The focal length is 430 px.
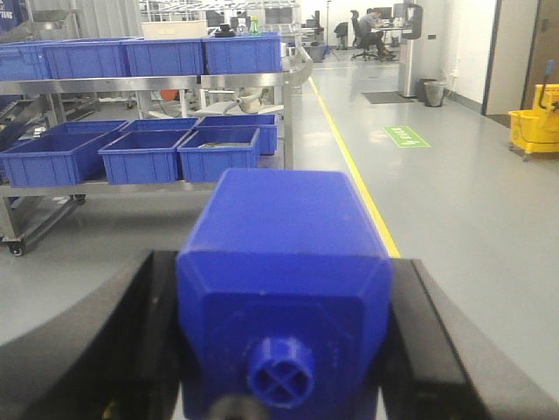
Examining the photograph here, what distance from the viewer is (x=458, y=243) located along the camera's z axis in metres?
2.091

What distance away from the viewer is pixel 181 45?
1.859 m

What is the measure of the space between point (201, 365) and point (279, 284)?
2.3 centimetres

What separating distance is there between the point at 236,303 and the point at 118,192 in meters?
2.036

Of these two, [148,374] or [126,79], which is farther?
[126,79]

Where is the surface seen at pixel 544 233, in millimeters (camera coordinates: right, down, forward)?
(1361, 214, 2134)

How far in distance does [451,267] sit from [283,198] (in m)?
2.004

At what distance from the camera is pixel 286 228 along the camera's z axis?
0.308 ft

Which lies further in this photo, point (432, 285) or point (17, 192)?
point (17, 192)

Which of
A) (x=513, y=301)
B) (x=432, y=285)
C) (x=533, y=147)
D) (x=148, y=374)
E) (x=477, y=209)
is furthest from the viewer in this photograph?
(x=533, y=147)

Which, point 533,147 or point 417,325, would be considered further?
point 533,147

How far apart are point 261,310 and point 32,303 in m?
2.027

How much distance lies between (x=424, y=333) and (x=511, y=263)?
2136 millimetres

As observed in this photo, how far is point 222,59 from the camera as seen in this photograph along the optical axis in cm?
188.1

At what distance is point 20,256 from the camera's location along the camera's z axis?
7.067 ft

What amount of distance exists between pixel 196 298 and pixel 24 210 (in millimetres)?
2593

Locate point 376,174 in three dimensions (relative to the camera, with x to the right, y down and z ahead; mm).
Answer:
(741, -104, 2937)

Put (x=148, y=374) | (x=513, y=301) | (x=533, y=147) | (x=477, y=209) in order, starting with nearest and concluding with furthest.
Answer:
(x=148, y=374)
(x=513, y=301)
(x=477, y=209)
(x=533, y=147)

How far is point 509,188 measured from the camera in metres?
2.634

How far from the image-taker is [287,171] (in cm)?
13.2

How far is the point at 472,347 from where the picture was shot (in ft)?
0.250

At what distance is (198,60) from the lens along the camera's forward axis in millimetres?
1878

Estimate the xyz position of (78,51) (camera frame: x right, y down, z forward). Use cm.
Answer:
(-82.2, -60.0, 188.4)
